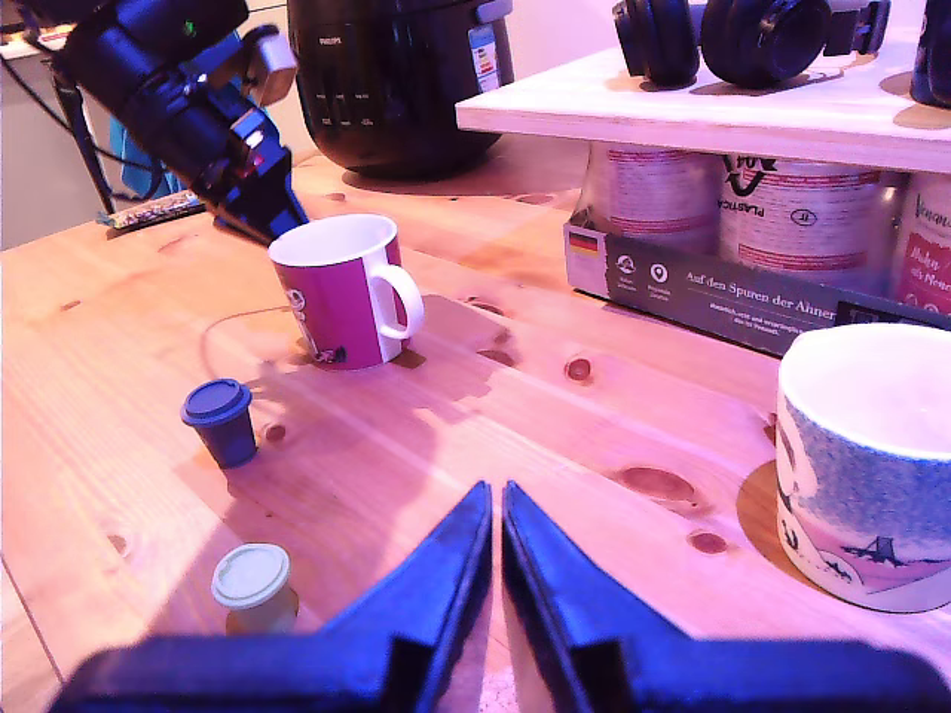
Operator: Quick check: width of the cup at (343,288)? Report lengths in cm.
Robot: 8.2 centimetres
